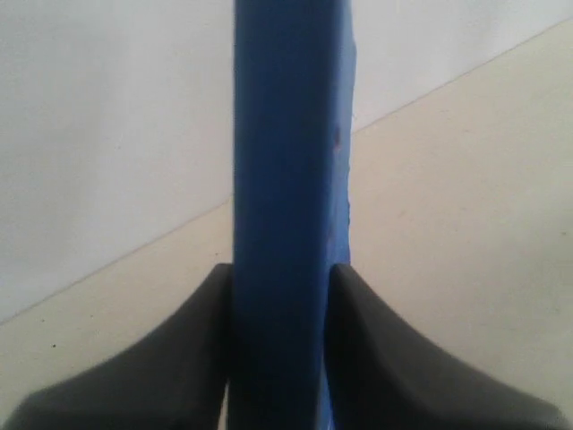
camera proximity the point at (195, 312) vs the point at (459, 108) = The point at (195, 312).
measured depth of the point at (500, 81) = 54.1 cm.
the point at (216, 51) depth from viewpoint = 33.5 cm.
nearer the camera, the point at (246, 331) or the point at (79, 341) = The point at (246, 331).
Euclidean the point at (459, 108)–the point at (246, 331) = 48.6 cm.
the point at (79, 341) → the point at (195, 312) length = 34.8 cm.
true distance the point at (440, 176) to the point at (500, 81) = 18.5 cm.
